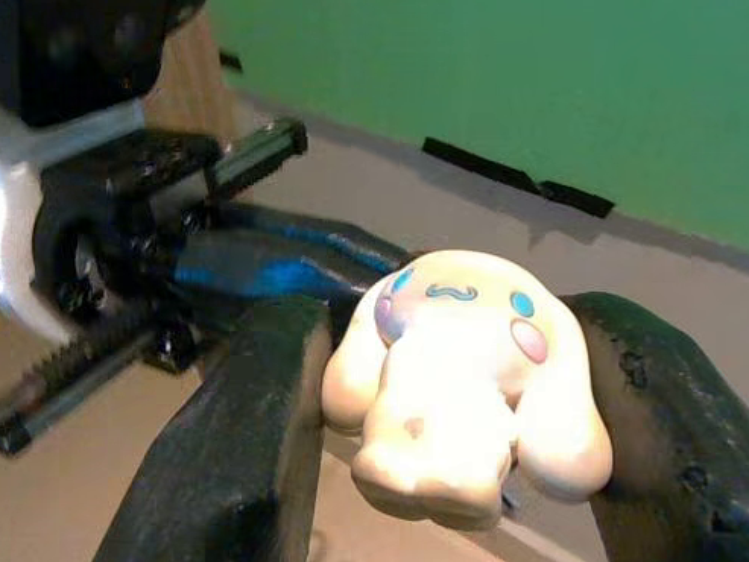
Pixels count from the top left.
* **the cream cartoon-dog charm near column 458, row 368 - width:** 3.8 centimeters
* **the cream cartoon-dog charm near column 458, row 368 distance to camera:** 8.0 centimeters
